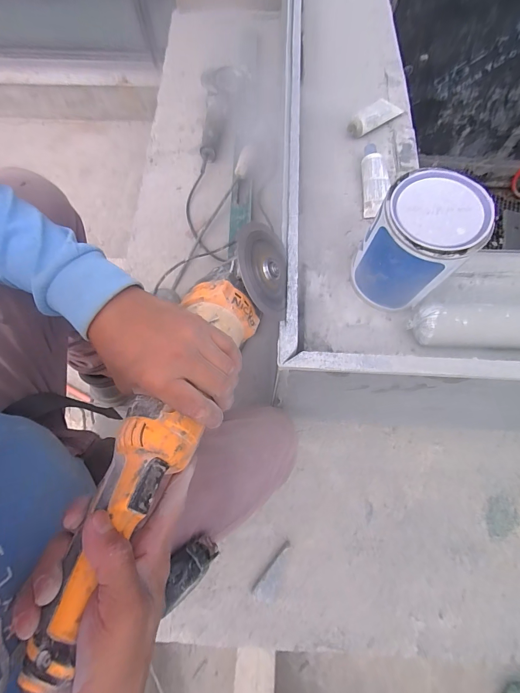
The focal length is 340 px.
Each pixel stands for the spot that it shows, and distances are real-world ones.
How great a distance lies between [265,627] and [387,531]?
0.988 feet

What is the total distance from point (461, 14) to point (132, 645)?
1.84 meters

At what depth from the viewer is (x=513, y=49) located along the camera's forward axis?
4.290ft

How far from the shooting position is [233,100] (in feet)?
3.47

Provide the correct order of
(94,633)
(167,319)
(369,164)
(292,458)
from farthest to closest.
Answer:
(292,458) > (369,164) > (167,319) > (94,633)

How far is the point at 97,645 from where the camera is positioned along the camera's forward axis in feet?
0.59

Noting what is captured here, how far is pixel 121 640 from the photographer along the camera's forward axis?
18.4 centimetres

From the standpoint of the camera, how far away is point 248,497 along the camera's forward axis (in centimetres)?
49.4

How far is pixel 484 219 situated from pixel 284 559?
0.67m

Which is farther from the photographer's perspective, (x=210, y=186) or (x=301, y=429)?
(x=210, y=186)

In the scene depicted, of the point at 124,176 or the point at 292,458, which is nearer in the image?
the point at 292,458

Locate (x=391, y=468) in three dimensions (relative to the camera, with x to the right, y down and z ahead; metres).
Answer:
(0.289, 0.268, 0.737)

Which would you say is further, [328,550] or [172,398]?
[328,550]

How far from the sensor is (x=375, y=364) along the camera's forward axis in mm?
353

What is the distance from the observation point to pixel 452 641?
2.070 feet

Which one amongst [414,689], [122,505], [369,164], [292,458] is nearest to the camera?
[122,505]

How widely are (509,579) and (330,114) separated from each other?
929mm

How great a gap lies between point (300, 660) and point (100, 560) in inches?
58.35

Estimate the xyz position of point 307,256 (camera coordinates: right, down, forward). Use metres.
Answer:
(0.063, -0.121, 0.448)

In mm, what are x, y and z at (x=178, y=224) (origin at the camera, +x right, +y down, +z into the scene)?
(-235, -351, 965)

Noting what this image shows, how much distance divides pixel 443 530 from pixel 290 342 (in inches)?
24.70

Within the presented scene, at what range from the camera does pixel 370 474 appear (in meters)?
0.73

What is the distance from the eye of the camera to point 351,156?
51.1cm
